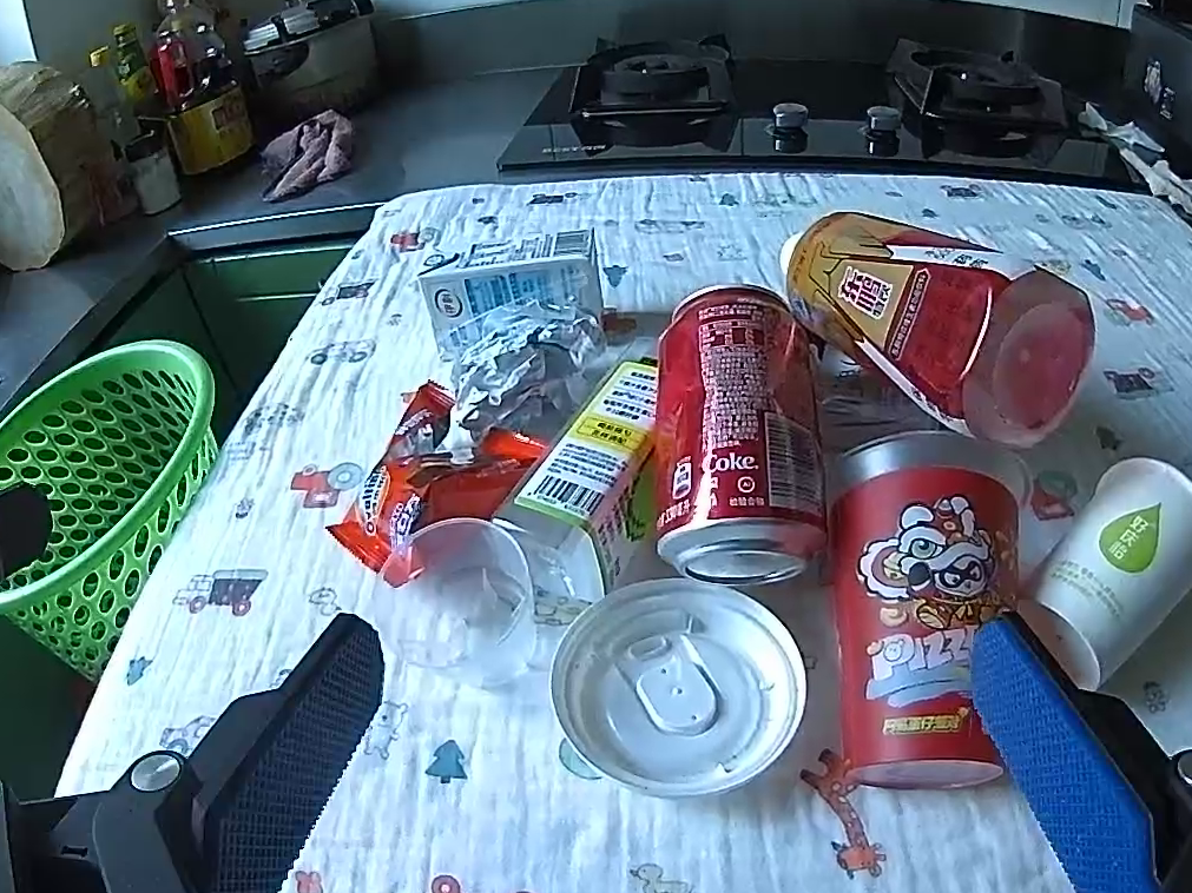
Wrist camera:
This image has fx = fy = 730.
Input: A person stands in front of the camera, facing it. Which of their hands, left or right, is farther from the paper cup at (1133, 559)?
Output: right
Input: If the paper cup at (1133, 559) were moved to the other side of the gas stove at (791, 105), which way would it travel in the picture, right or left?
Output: left
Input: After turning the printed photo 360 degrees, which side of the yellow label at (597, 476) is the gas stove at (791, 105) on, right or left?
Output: right
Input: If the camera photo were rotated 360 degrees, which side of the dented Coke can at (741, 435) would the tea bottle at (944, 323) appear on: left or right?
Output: right
